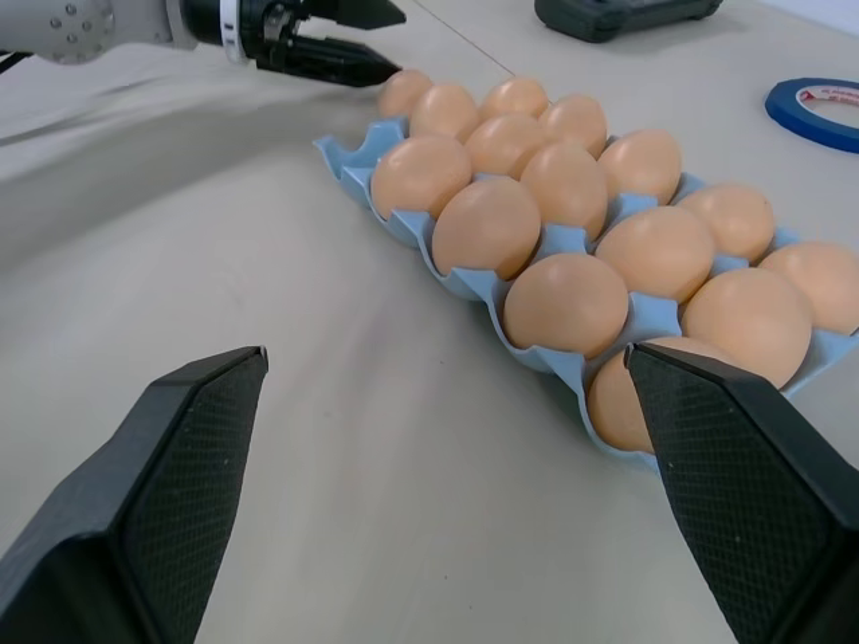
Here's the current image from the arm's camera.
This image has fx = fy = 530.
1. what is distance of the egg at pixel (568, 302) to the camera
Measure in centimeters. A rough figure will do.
Roughly 18 centimeters from the viewpoint.
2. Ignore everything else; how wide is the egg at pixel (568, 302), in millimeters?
Maybe 43 millimeters.
